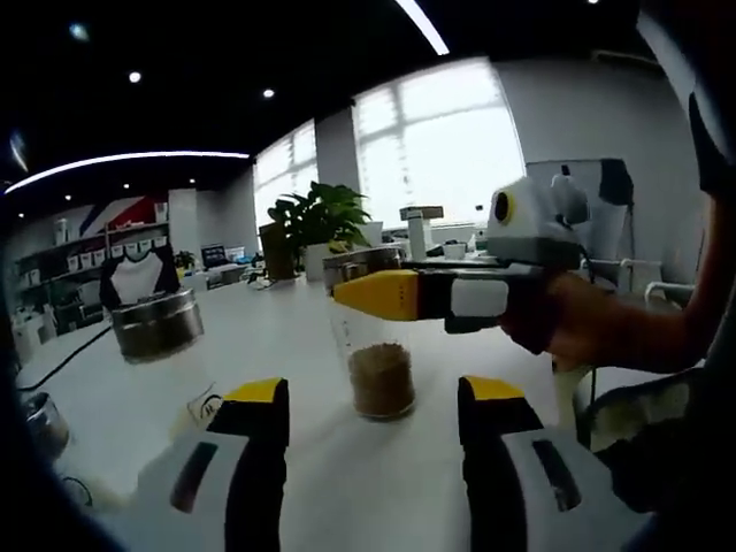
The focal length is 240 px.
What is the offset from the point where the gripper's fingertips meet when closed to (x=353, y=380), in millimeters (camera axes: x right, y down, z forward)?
(-14, 25, 38)

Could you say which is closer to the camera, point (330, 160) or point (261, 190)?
point (330, 160)

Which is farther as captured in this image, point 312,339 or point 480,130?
point 480,130

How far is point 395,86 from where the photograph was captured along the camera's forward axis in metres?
2.088

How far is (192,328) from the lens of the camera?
0.296ft

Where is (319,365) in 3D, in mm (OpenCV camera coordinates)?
(-65, 103, 258)

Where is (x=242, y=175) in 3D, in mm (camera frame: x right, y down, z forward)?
(-2578, -1908, 3867)

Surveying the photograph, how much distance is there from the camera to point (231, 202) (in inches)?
164.77

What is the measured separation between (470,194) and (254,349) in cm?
214.3

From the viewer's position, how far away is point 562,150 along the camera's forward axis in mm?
1324

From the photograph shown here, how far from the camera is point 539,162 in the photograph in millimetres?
1376

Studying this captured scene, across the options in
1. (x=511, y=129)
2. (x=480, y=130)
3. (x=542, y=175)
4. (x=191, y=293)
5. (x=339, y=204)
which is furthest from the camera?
(x=480, y=130)

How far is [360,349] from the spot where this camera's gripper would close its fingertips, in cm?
3.0

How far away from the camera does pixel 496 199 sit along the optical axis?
0.169m

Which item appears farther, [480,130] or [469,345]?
[480,130]

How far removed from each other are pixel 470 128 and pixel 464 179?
0.523 meters

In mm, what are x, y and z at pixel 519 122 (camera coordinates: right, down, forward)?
(1219, -1294, 1492)

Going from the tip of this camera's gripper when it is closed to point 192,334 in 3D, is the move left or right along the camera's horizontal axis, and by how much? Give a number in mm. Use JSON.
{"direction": "left", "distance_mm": 85}

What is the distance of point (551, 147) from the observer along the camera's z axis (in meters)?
1.382

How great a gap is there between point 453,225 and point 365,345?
2.145 m

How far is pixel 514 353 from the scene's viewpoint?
0.220 m

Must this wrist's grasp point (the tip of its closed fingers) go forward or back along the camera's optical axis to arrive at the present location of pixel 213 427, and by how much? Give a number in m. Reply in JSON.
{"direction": "back", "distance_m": 0.068}

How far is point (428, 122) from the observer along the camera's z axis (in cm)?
202.3

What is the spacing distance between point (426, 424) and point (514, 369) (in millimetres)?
107

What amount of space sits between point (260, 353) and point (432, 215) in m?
1.616

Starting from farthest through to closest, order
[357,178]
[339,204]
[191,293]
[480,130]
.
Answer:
[357,178]
[480,130]
[339,204]
[191,293]

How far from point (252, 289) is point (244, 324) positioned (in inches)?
19.76
